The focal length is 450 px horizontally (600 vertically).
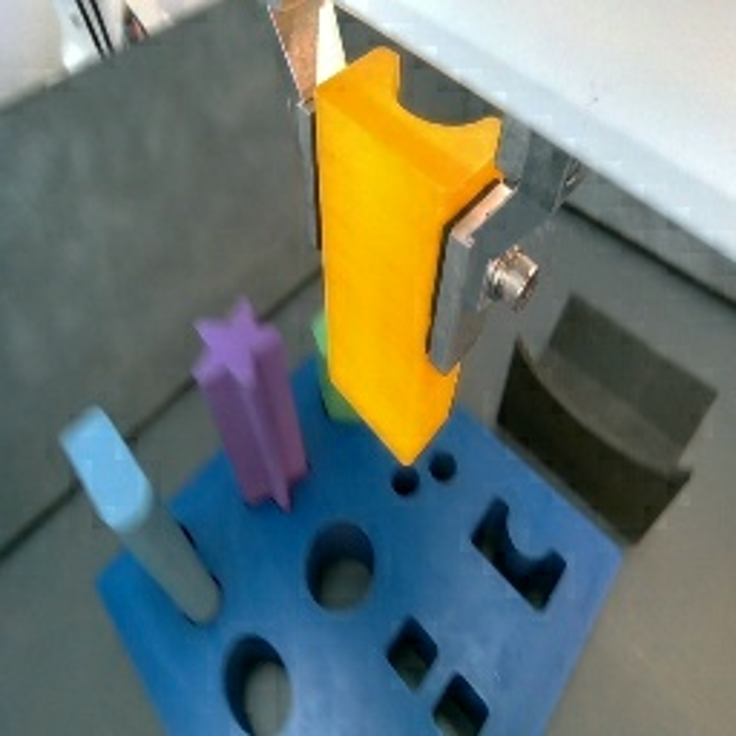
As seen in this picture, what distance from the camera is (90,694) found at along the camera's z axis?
0.290m

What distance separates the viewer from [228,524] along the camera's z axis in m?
0.288

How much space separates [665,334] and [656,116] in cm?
42.2

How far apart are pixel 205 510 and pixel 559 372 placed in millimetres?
295

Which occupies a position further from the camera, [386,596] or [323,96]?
[386,596]

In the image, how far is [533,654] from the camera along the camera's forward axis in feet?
0.796

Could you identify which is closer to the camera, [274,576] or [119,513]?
[119,513]

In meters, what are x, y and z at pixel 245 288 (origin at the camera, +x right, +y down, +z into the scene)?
(-0.107, -0.058, 0.424)

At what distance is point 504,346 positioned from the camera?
0.410 m

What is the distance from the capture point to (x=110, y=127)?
1.209ft

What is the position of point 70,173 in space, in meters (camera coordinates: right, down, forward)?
(-0.230, -0.118, 0.355)

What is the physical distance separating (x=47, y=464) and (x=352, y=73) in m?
0.345

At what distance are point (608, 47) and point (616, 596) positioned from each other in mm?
315

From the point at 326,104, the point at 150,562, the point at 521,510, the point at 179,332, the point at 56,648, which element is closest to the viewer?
the point at 326,104

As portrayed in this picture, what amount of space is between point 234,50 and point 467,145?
38.2 centimetres

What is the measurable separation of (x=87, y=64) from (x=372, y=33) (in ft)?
0.922

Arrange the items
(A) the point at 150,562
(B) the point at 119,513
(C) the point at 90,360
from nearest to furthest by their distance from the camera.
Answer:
(B) the point at 119,513 < (A) the point at 150,562 < (C) the point at 90,360

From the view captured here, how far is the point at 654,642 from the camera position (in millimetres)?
287

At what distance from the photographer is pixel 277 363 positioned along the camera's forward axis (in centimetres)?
23.5

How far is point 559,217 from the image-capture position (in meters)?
0.493

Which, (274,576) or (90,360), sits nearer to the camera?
(274,576)

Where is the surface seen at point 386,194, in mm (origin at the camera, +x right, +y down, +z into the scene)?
(7, -35, 120)

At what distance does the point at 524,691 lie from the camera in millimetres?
234
